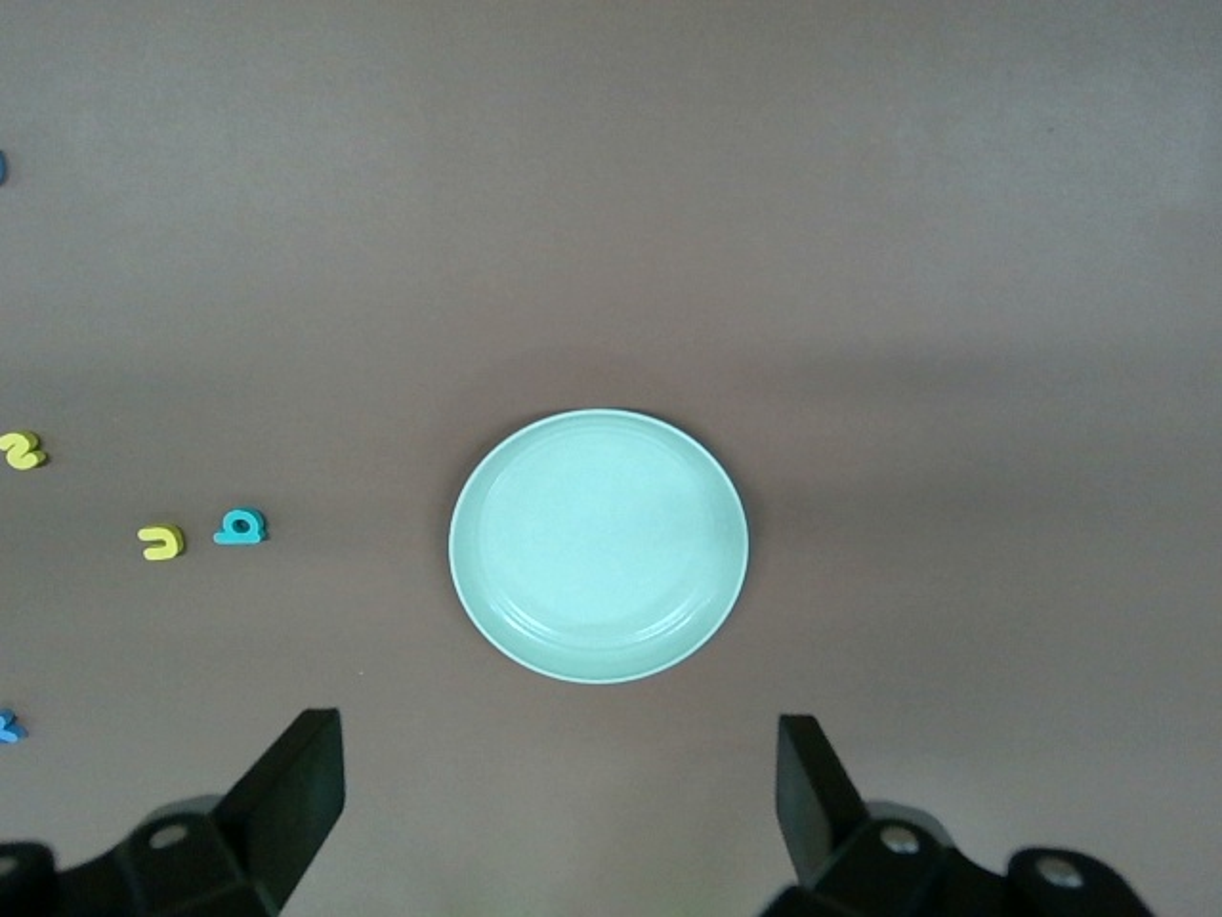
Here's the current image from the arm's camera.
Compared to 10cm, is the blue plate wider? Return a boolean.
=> true
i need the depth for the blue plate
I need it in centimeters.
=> 50.7cm
